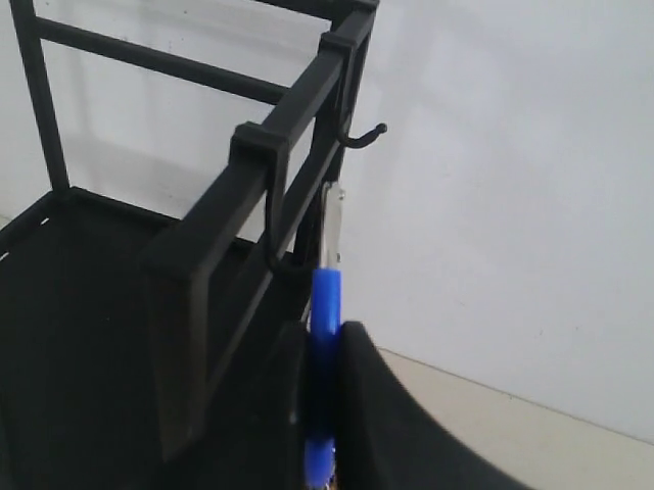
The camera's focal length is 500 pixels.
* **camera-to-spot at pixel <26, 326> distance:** 336 millimeters
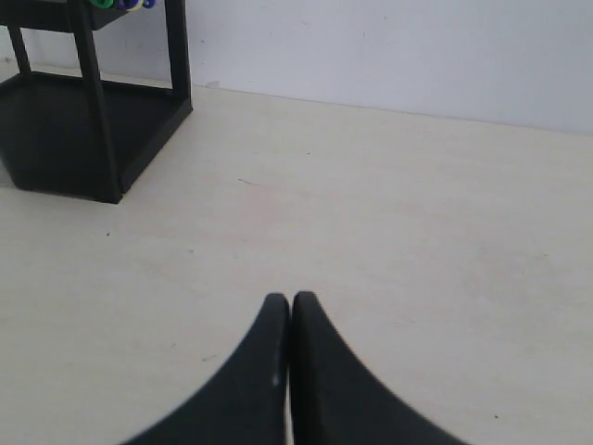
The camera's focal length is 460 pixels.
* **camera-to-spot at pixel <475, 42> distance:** 600 millimeters
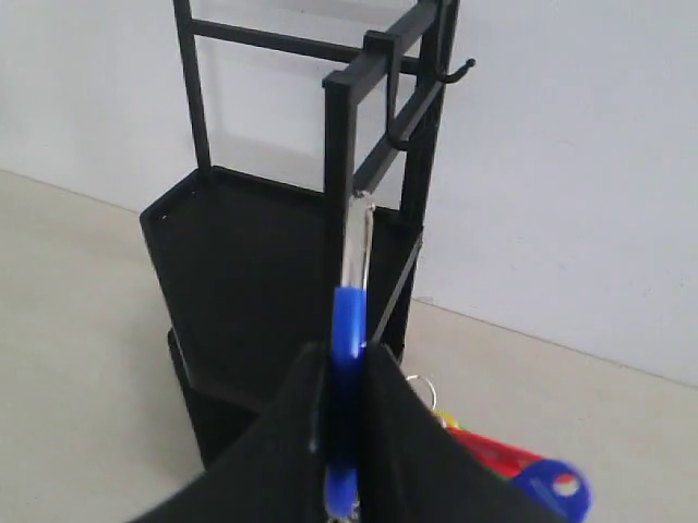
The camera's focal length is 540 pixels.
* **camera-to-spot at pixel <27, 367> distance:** 576 millimeters
